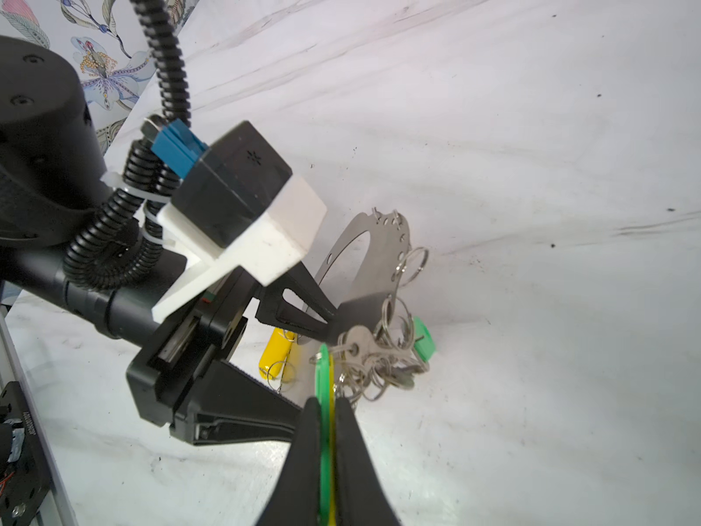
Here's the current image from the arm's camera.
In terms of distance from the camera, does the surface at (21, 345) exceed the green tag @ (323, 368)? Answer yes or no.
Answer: Yes
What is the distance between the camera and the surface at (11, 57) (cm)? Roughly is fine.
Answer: That's 10 cm.
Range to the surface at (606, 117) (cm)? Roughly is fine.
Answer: I'd estimate 22 cm.
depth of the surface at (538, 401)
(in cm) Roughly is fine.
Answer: That's 19 cm.
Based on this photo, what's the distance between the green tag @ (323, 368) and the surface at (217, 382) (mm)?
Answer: They're about 60 mm apart.
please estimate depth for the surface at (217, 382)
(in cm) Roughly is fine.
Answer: It's about 13 cm away.
